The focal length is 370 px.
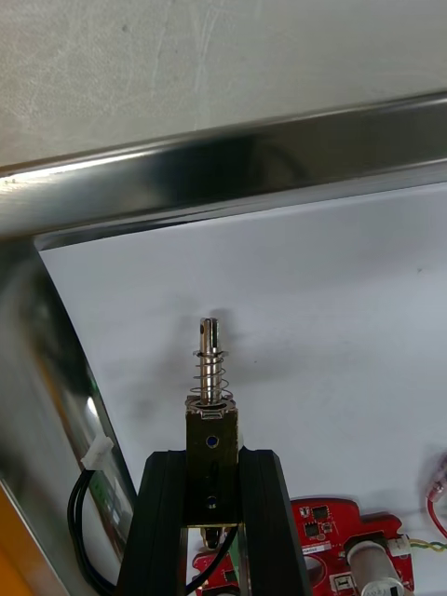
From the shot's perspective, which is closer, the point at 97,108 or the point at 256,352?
the point at 97,108

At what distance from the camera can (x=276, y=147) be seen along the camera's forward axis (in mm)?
64

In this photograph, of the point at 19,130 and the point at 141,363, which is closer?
the point at 19,130

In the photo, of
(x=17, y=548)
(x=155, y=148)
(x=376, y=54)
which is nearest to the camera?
(x=155, y=148)

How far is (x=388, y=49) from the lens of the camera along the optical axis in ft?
0.275

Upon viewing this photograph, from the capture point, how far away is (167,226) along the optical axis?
9.6 centimetres

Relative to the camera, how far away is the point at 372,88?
0.284ft

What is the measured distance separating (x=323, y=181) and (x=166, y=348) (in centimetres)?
6.7

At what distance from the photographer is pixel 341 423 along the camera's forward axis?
127 mm

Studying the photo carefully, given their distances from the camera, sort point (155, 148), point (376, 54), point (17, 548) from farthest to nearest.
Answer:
point (17, 548) > point (376, 54) > point (155, 148)

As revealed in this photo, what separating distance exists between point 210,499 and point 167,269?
0.062m

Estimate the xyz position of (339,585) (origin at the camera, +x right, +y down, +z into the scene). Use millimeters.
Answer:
(53, 126, 153)

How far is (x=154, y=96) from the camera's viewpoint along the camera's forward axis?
0.085m

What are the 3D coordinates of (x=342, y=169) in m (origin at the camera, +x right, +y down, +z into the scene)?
(0.023, -0.022, 0.066)

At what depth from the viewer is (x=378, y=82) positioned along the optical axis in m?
0.086

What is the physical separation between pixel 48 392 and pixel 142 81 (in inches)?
3.48

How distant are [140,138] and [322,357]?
8.3 centimetres

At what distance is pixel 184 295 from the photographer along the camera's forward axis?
0.342 feet

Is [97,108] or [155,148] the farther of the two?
[97,108]

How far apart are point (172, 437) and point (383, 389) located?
7.3 centimetres

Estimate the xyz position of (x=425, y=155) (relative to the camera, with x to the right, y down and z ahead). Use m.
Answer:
(0.039, -0.024, 0.067)

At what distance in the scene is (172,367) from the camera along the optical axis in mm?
113

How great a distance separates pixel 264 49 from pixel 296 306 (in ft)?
0.217
